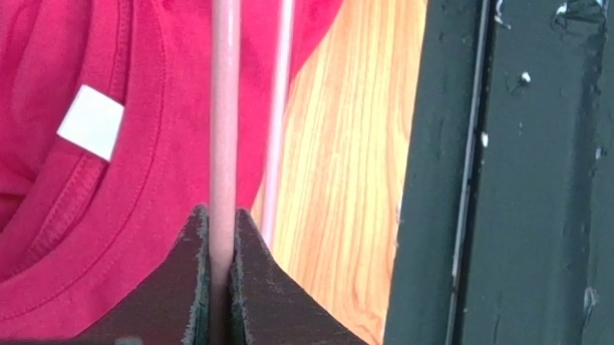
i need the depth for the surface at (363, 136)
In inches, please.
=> 14.1in
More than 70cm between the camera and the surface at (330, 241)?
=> no
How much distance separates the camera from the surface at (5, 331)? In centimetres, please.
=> 28.0cm
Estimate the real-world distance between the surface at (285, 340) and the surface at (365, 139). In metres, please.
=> 0.284m
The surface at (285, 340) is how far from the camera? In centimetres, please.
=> 7.9cm
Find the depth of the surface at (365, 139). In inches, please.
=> 14.1in
